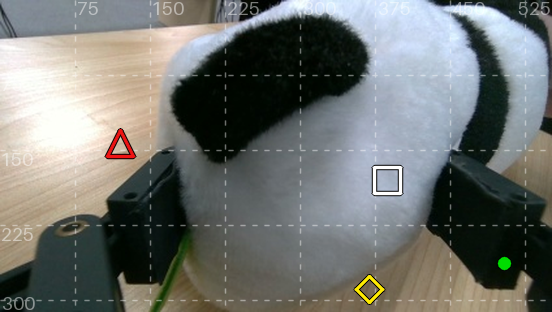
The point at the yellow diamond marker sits 15.9cm from the camera.
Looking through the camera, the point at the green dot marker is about 6.6cm away.
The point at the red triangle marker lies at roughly 19.3cm from the camera.
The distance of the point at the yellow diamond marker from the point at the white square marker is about 10.9cm.
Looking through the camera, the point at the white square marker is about 7.7cm away.
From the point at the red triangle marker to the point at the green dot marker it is 20.8cm.
